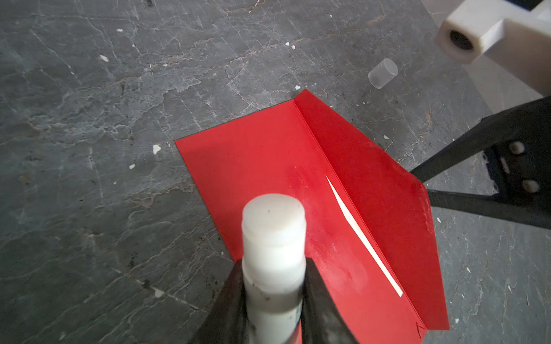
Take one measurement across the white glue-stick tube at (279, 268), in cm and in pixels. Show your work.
Actual span ~ 2.3 cm
Edges: (242, 268), (305, 268)
Apparent span = 305 - 242 = 63 px
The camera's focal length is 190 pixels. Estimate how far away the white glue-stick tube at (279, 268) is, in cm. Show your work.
Distance from the camera = focal length * actual span / apparent span = 190 * 2.3 / 63 = 6.9 cm
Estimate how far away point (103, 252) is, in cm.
10.0
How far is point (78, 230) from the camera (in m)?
0.099
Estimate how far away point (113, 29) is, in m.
0.139
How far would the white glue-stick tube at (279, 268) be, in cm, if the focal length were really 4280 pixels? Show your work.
Distance from the camera = focal length * actual span / apparent span = 4280 * 2.3 / 63 = 156.3 cm
